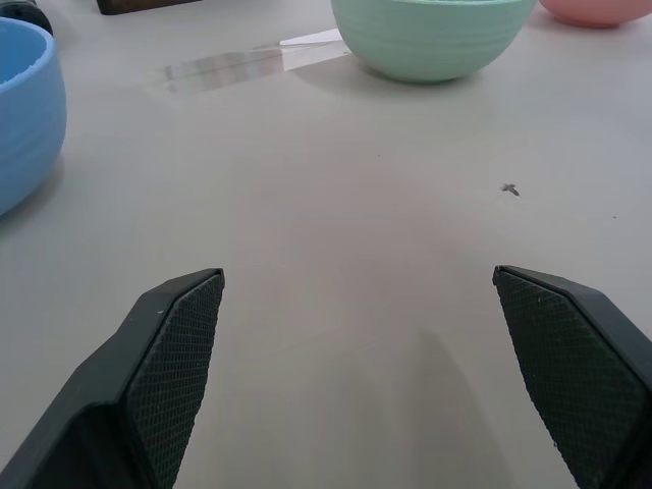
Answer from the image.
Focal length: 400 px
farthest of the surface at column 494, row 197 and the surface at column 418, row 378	surface at column 494, row 197
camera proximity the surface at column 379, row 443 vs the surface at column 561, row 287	surface at column 561, row 287
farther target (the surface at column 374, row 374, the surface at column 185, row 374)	surface at column 374, row 374
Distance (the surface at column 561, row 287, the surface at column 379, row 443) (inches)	2.5
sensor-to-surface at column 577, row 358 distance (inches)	2.8
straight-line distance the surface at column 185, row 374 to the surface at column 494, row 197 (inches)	6.9
